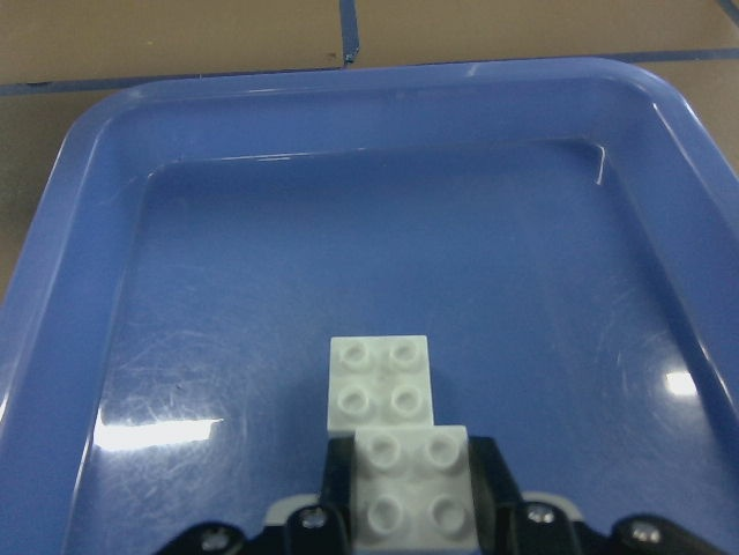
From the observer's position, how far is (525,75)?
243 millimetres

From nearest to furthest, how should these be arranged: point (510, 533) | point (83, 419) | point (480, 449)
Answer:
1. point (510, 533)
2. point (480, 449)
3. point (83, 419)

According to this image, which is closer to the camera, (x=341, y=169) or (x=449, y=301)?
(x=449, y=301)

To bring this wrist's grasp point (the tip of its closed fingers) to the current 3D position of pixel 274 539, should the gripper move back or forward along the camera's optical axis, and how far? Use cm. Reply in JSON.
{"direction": "back", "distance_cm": 4.8}

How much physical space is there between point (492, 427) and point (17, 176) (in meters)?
0.243

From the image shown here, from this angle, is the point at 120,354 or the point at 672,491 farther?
the point at 120,354

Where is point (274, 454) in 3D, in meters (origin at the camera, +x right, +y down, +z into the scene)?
(-0.032, 0.058, 0.175)

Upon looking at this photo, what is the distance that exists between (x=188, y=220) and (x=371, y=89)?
10.0cm

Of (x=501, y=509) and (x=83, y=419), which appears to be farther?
(x=83, y=419)

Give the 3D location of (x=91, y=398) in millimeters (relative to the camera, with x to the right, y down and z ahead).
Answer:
(-97, 42, 186)

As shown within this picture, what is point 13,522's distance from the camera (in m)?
0.149

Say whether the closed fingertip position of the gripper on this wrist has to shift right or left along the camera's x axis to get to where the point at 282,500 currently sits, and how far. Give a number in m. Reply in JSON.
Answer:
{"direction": "left", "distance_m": 0.039}

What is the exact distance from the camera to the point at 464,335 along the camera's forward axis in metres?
0.200

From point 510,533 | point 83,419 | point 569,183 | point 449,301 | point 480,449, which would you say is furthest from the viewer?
point 569,183

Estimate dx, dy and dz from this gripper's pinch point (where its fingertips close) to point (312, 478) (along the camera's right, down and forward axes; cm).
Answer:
(-3.1, 0.6, 1.1)

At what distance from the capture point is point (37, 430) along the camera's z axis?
0.536ft

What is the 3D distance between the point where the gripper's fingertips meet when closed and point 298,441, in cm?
4.0

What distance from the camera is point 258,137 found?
0.250 m

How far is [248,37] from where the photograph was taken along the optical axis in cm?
32.2

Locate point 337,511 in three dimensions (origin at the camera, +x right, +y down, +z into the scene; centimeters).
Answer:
(-0.7, 5.1, 11.6)

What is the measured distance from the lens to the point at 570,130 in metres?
0.259

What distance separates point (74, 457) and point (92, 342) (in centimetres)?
4.1

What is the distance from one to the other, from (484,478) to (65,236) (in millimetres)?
164

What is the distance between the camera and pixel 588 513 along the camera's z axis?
163 mm

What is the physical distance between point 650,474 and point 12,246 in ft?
0.857

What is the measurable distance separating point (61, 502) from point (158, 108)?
6.39 inches

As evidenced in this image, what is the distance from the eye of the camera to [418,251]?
0.223 m
